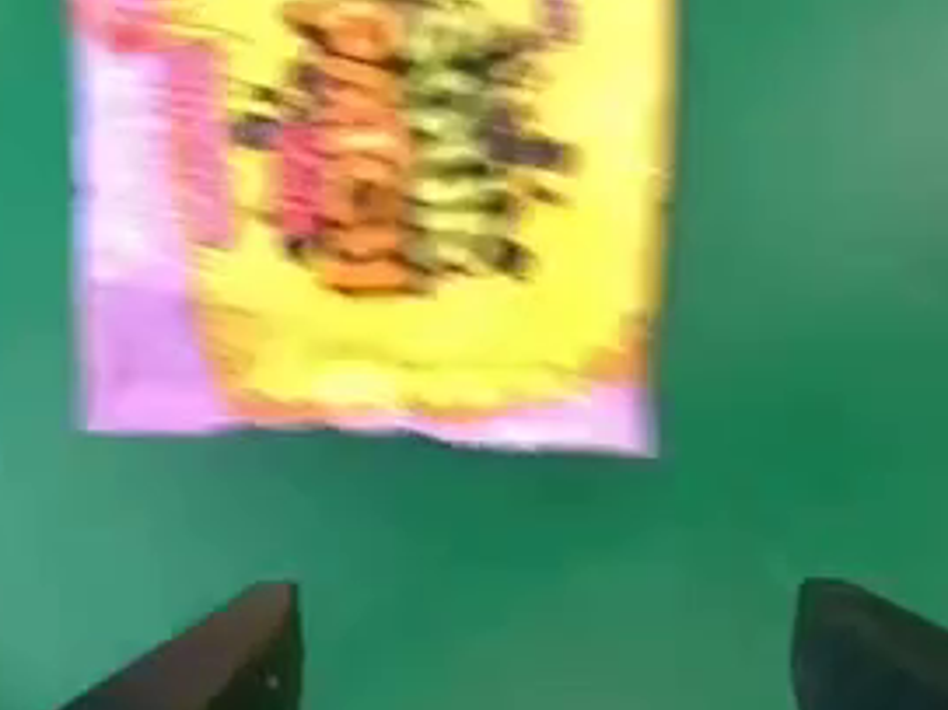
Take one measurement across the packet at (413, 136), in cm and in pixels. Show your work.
True size: about 7.6 cm
Endpoints: (74, 124), (668, 146)
Size in pixels = sqrt((668 - 74)^2 + (146 - 124)^2) = 594 px
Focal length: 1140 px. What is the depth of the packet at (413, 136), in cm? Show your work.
Distance from the camera = focal length * true size / size in pixels = 1140 * 7.6 / 594 = 14.6 cm
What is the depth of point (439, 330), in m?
0.147
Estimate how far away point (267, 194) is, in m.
0.144
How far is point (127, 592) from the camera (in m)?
0.172
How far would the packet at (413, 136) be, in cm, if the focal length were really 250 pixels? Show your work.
Distance from the camera = focal length * true size / size in pixels = 250 * 7.6 / 594 = 3.2 cm
